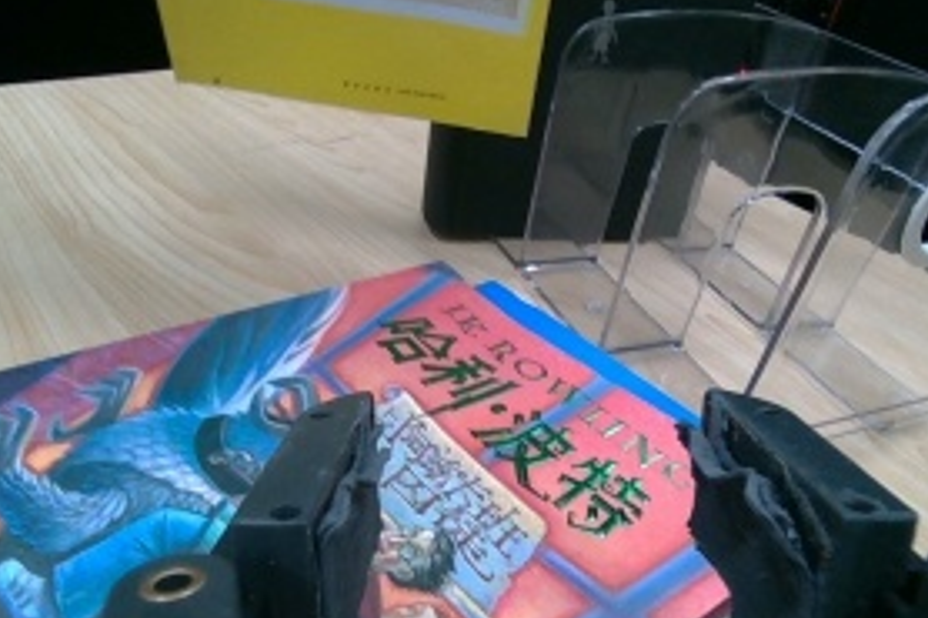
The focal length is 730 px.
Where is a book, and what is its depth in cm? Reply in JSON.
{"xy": [428, 55], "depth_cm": 29.4}
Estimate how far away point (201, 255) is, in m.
0.349
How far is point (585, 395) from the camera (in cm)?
22.4
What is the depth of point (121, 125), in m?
0.449
